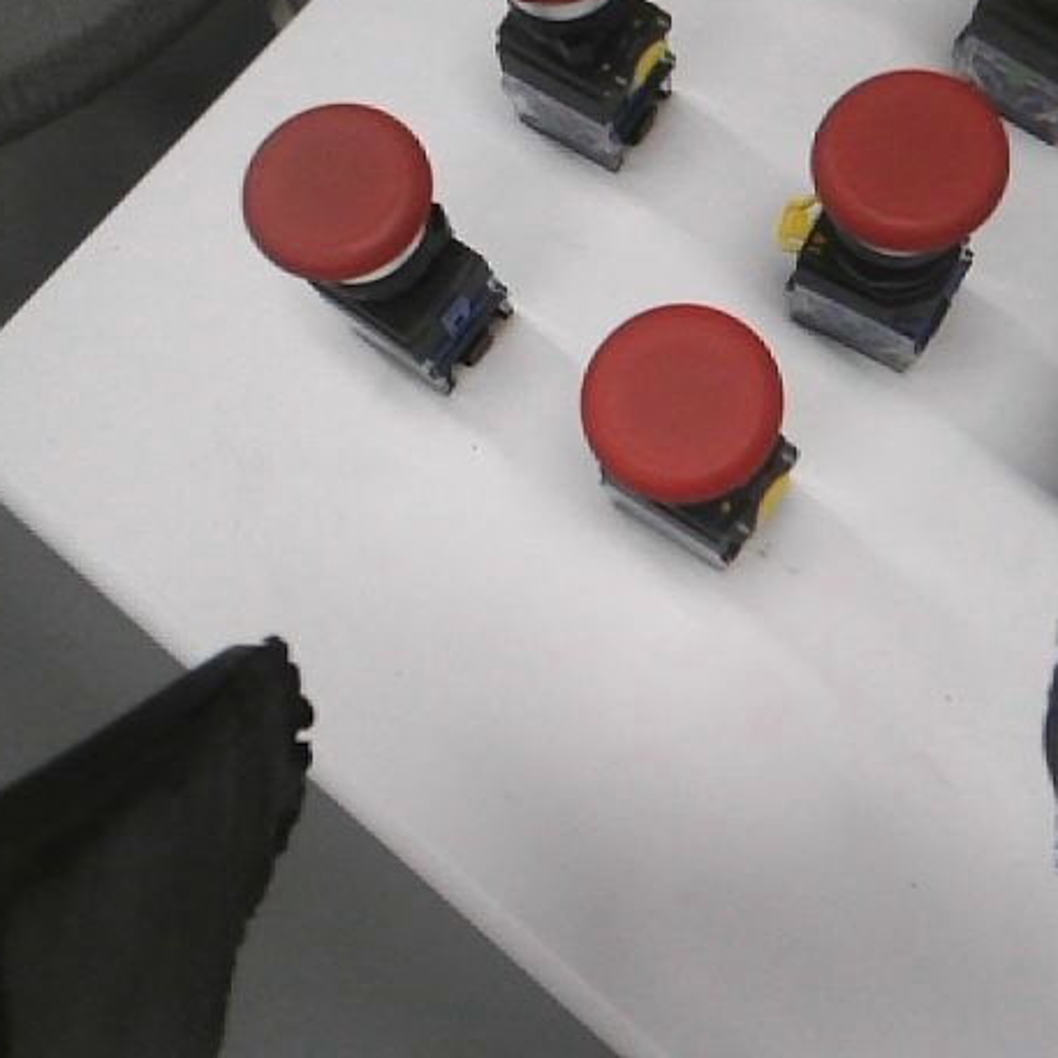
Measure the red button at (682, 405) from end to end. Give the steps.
Real size: about 3.7 cm
Opposite edges: (582, 405), (781, 405)
Size in the image = 781 - 582 = 199 px
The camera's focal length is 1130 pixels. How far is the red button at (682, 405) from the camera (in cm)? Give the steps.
Distance from the camera = focal length * real size / size in the image = 1130 * 3.7 / 199 = 21.0 cm
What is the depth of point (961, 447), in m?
0.280
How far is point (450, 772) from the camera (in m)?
0.265
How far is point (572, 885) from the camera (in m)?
0.257
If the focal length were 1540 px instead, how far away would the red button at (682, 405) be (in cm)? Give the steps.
Distance from the camera = focal length * real size / size in the image = 1540 * 3.7 / 199 = 28.6 cm
